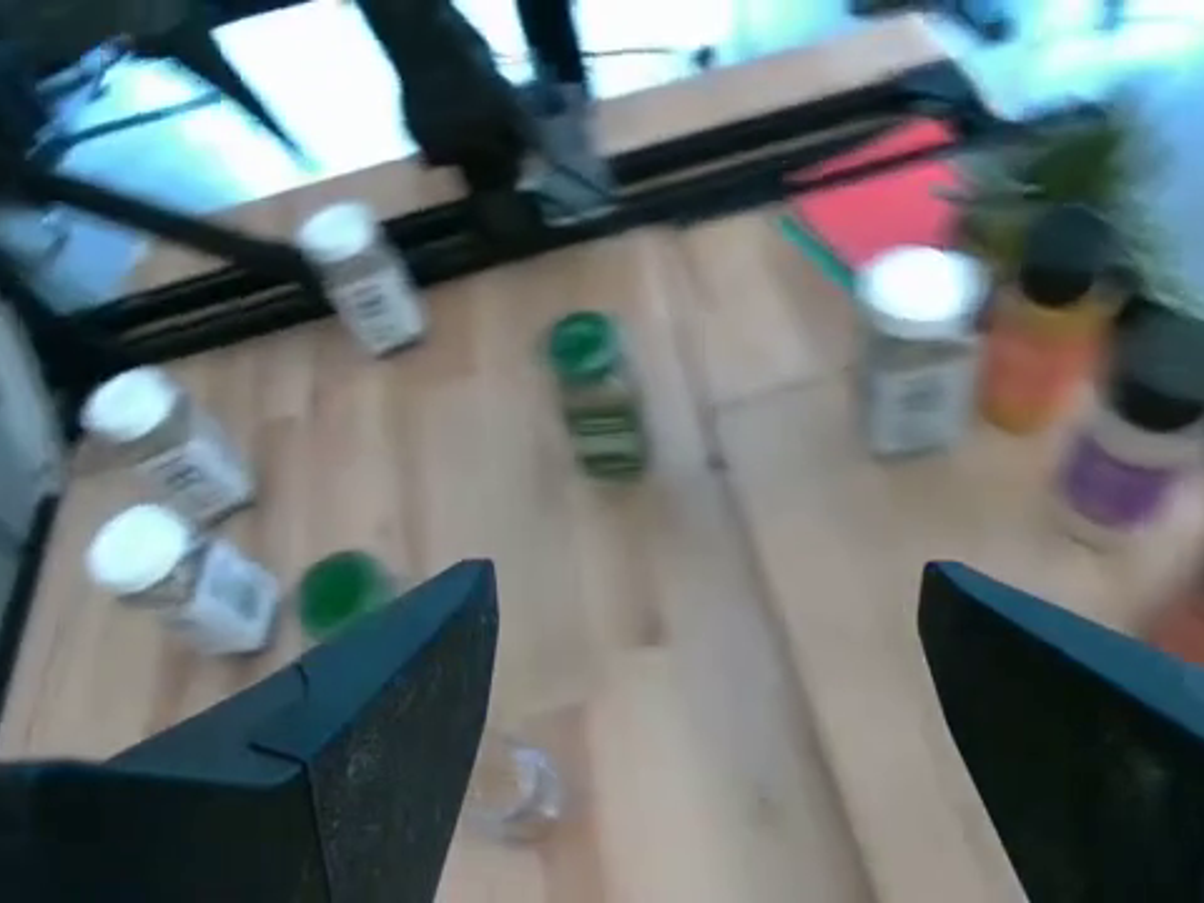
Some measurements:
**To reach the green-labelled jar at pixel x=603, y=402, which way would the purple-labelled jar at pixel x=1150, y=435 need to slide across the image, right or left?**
Left.

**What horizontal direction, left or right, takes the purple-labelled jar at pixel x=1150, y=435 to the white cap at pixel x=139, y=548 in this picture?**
Left.

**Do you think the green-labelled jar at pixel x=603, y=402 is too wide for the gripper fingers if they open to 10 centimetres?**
No.

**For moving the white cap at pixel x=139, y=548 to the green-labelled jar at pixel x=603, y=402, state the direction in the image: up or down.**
Up.

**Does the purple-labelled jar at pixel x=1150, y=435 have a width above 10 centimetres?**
No.

